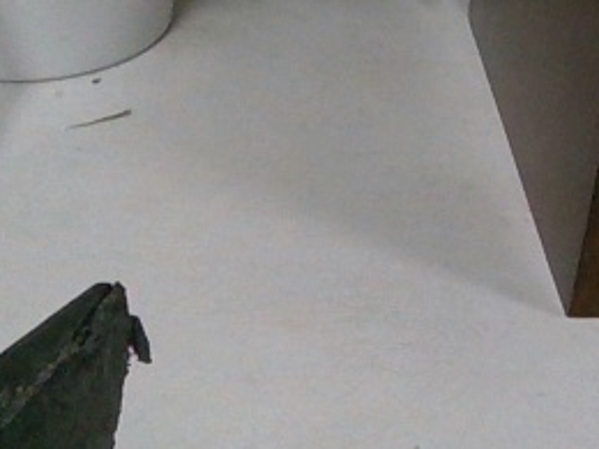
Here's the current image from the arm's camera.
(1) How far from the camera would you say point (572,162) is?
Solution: 321 mm
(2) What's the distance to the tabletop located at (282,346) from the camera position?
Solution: 333 mm
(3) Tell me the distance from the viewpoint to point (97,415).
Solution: 97 mm
